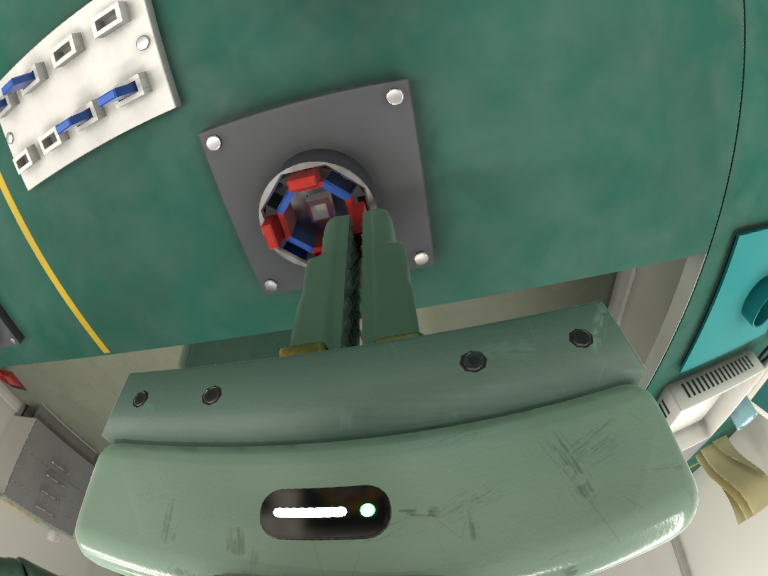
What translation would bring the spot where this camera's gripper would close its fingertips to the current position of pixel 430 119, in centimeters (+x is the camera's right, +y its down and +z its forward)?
(3.4, -6.6, 2.5)

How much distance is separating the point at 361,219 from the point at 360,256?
15 mm

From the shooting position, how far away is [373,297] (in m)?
0.099

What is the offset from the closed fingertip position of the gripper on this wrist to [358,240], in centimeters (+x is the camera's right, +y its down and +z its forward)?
(-0.1, 0.4, -1.0)

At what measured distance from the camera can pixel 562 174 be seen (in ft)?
0.642

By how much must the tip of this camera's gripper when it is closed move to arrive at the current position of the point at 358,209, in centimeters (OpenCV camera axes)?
(-0.2, -1.1, 0.3)

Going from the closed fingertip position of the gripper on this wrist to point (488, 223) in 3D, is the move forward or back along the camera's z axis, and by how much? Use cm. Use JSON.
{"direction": "forward", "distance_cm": 6.5}

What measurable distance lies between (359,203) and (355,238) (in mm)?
26

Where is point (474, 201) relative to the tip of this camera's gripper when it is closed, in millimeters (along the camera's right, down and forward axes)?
(63, -28, 56)

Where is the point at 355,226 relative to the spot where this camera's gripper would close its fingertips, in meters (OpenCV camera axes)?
(-0.002, -0.001, -0.009)

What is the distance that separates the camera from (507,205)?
0.683 ft

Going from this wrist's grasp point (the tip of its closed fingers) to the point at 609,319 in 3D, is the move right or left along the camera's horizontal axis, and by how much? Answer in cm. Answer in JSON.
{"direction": "right", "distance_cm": 5.3}

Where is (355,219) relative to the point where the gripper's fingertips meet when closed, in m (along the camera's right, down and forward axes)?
(-0.002, -0.005, -0.004)

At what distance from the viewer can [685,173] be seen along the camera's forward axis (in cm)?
19.1

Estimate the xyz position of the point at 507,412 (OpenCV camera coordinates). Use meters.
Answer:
(0.019, 0.020, 0.052)

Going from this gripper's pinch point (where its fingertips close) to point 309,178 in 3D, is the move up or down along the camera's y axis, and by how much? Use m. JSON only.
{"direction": "up", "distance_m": 0.023}

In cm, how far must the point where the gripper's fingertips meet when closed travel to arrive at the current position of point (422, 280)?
9.8

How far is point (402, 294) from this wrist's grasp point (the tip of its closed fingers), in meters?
0.060

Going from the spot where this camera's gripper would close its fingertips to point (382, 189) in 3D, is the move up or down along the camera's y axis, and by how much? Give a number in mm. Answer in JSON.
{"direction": "up", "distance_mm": 29}
